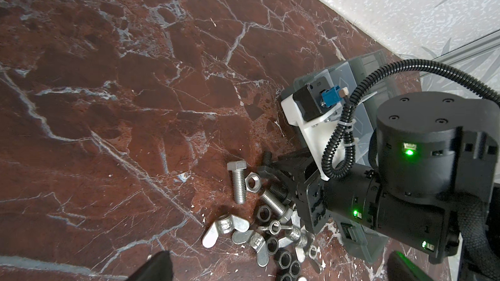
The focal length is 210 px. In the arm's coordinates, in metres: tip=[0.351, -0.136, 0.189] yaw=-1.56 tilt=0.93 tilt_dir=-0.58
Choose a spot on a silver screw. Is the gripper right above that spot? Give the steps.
Silver screw: pixel (237, 166)
Where the gripper would land: (181, 230)
Offset right in the image ≈ 0.051 m
Offset up in the image ≈ 0.066 m
Image right, in the arm's axes = (cos(yaw), sin(yaw)) = (cos(-1.56), sin(-1.56)) = (0.011, -1.000)
Image up, in the arm's axes = (-sin(yaw), cos(yaw)) = (1.000, 0.011)
Move = offset right × image right + offset up × image up = 0.051 × (0.011, -1.000) + 0.066 × (1.000, 0.011) = (0.067, -0.050) m
New position = tip + move = (0.351, -0.136) + (0.067, -0.050) = (0.418, -0.186) m
Length of the move = √(0.067² + (-0.050)²) = 0.084 m
Lined up (within 0.02 m)? 0.084 ≥ 0.02, so no
